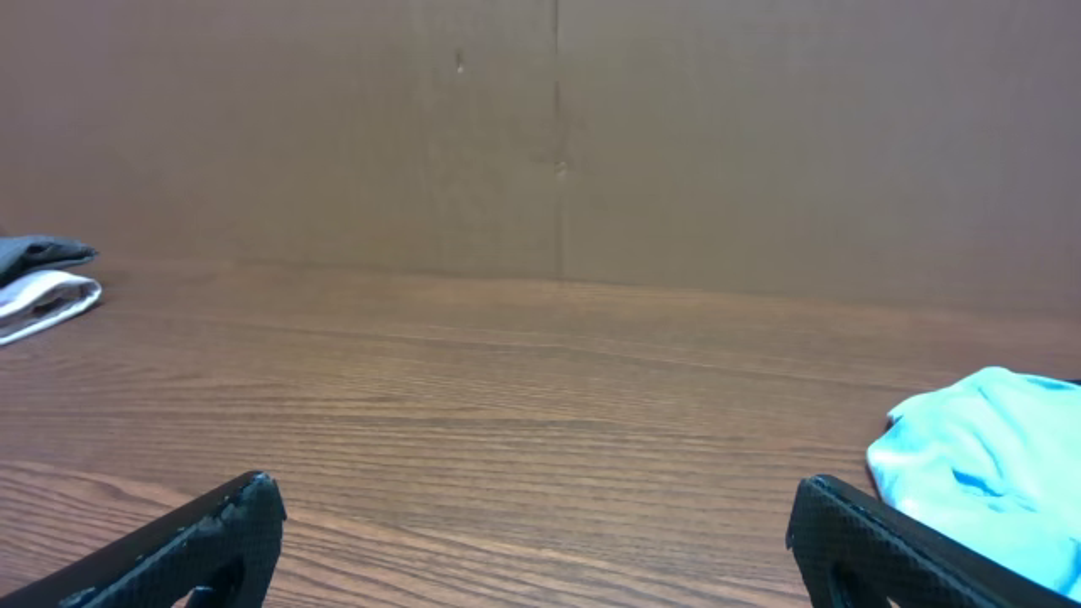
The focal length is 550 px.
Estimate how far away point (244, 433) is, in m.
0.402
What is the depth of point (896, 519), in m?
0.073
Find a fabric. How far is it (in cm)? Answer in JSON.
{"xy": [46, 296], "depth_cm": 55.1}
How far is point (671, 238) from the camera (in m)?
0.584
